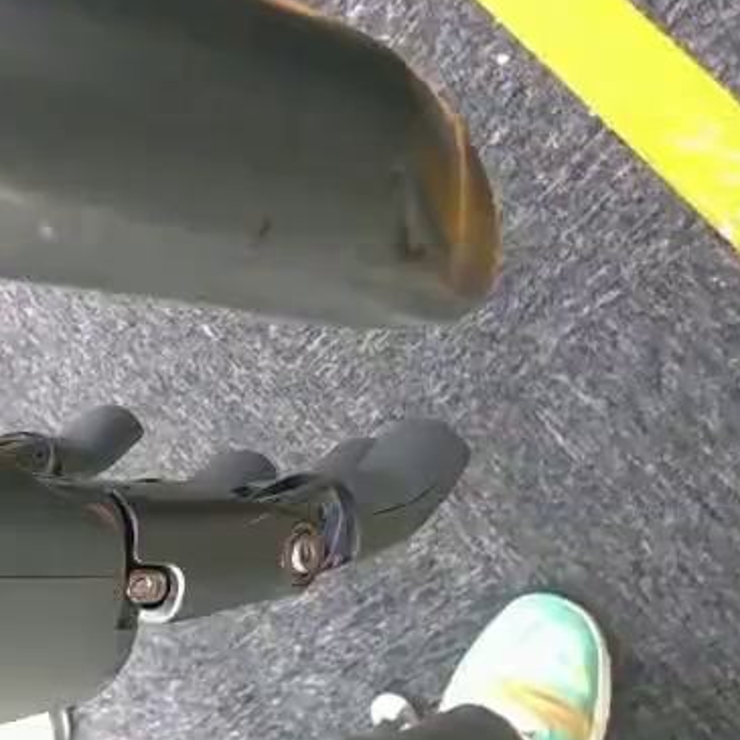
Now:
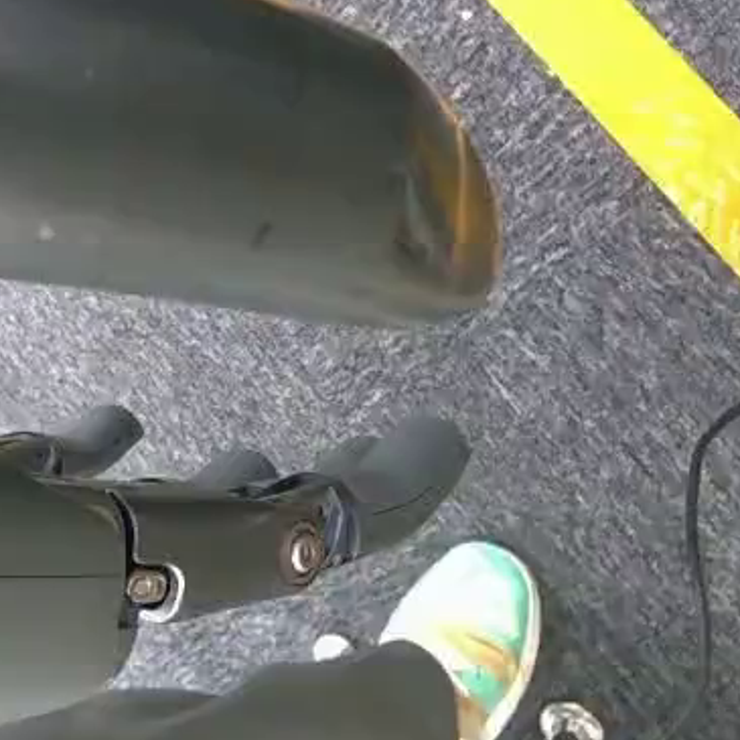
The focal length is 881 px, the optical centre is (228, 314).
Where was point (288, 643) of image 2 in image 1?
[344, 703]
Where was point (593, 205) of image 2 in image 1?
[643, 245]
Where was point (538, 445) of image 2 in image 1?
[597, 491]
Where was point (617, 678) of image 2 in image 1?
[695, 733]
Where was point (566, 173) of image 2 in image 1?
[614, 213]
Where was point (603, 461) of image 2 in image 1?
[667, 506]
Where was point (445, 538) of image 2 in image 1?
[504, 590]
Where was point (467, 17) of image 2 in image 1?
[503, 61]
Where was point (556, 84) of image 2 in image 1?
[598, 124]
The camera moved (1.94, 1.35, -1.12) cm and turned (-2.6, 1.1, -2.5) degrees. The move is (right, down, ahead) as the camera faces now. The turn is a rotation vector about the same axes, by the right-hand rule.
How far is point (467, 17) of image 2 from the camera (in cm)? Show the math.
In image 1: (503, 61)
Lens distortion: small
Corrected for the turn = (503, 61) rotated by (2.6, -1.1, 2.5) degrees = (500, 31)
Parallax in x = 500 - 467 = 33 px
Pixels from centre = 500 - 228 = 272 px
Depth = (focal length * move right - pixels from centre * move ahead) / parallax = (881 * 1.94 - 272 * (-1.12)) / 33 = (1709.14 - (-304.64)) / 33 = 2013.78 / 33 = 61.0 cm
